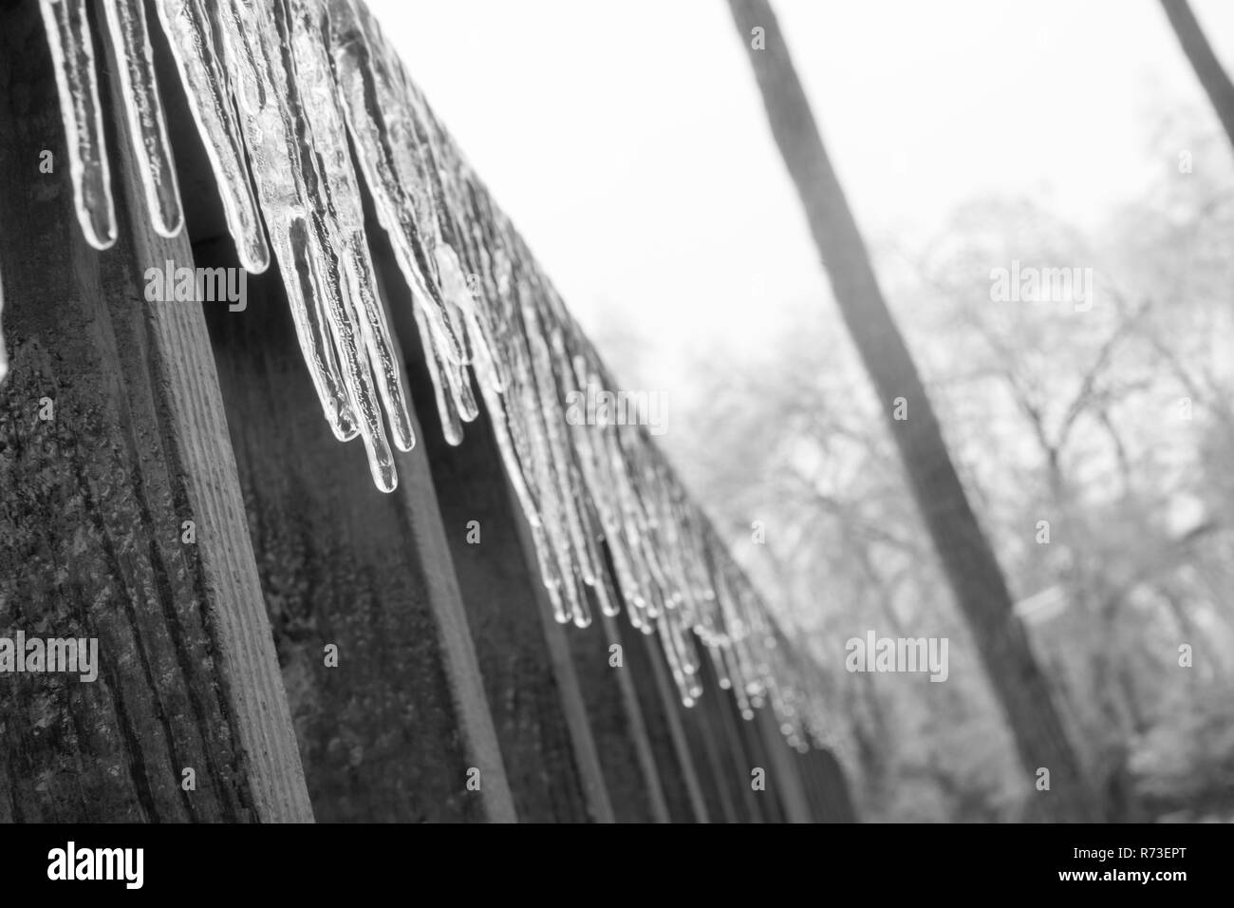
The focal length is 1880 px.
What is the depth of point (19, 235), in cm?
69.2
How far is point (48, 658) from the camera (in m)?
0.684
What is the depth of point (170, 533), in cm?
68.6
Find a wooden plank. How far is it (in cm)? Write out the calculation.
Position in the image: (352, 591)
Endpoints: (229, 239), (436, 818)
Size in the image = sqrt((436 - 229)^2 + (818 - 239)^2) = 615 px
True size ≈ 24.0 cm
Depth = focal length * true size / size in the image = 1880 * 24.0 / 615 = 73.4 cm
